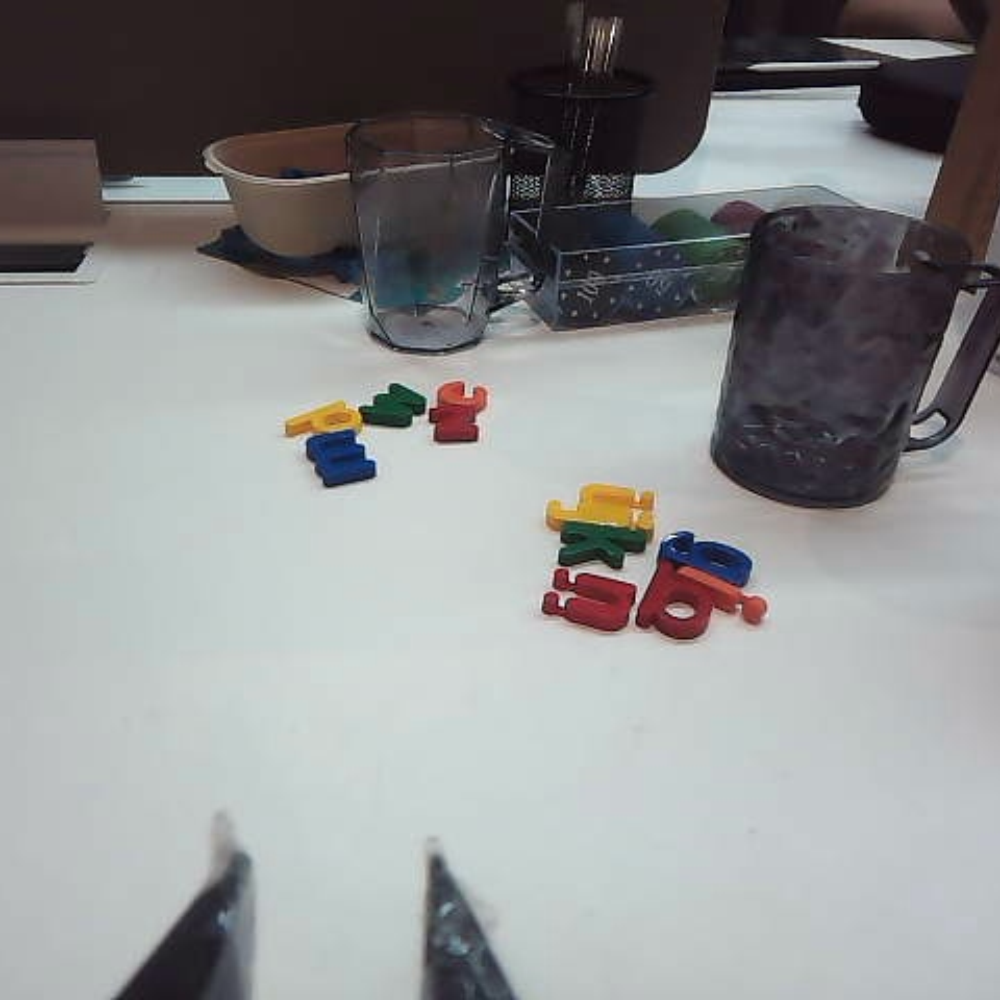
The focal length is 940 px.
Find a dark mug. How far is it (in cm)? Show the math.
Location: (838, 355)
Endpoints: (838, 507), (897, 213)
Size in the image = √((897 − 838)² + (507 − 213)²) = 300 px
Physical size ≈ 11.9 cm
Distance from the camera = focal length × physical size ÷ size in the image = 940 × 11.9 ÷ 300 = 37.3 cm
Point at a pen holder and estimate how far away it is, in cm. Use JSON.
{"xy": [578, 126], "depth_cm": 57.8}
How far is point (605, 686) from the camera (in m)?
0.296
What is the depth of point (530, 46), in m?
0.624
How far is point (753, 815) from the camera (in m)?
0.258
